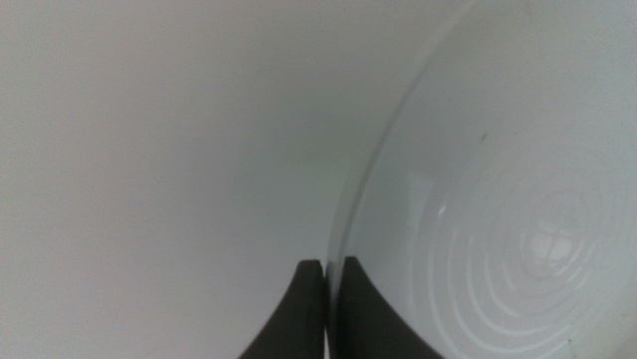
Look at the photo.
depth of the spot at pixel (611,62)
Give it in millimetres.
147 mm

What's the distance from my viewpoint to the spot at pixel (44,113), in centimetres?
20.6 cm

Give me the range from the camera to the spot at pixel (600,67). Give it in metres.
0.147 m

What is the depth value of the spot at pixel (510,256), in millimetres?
160 mm

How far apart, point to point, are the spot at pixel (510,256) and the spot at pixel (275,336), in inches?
4.3 in

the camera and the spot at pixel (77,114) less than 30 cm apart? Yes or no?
yes

